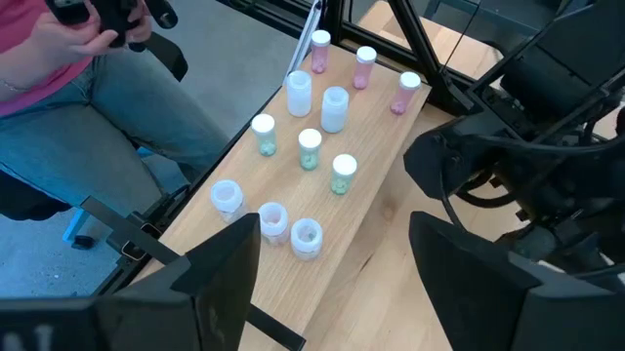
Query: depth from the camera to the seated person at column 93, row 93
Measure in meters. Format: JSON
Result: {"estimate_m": 0.593}
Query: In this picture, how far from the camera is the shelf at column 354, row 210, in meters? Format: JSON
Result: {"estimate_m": 0.395}
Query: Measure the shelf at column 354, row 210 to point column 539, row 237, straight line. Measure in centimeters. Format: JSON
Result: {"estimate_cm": 19.6}
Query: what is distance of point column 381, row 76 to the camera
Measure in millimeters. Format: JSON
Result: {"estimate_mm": 503}
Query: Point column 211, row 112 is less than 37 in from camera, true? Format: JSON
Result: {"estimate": false}
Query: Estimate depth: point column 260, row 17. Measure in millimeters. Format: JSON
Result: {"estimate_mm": 617}
